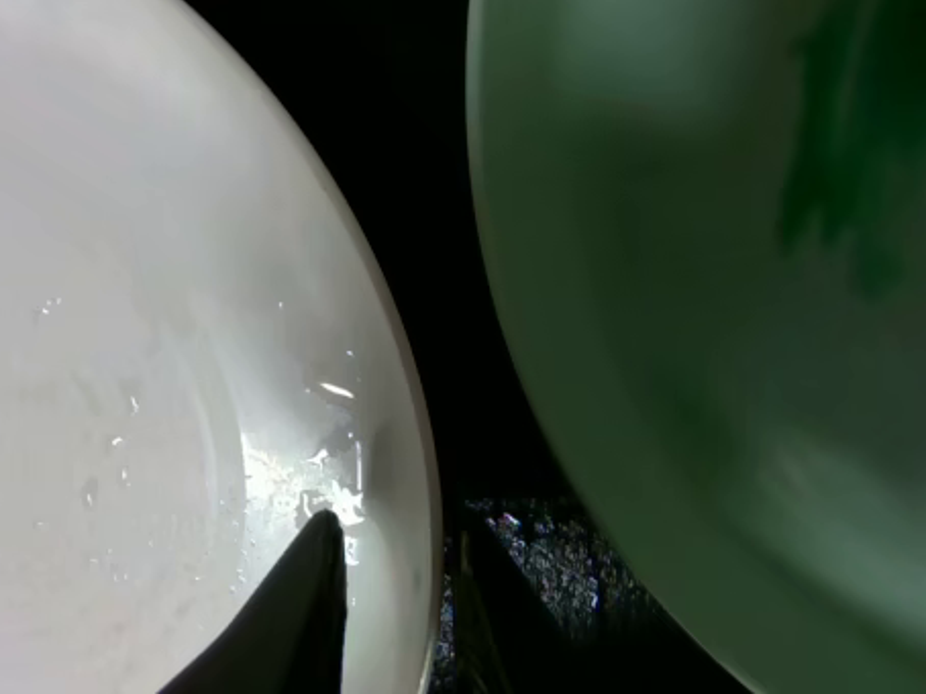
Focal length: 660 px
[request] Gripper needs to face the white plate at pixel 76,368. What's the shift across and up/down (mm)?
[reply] Left: 51 mm, up: 19 mm.
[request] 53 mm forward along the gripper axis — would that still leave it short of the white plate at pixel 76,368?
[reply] No.
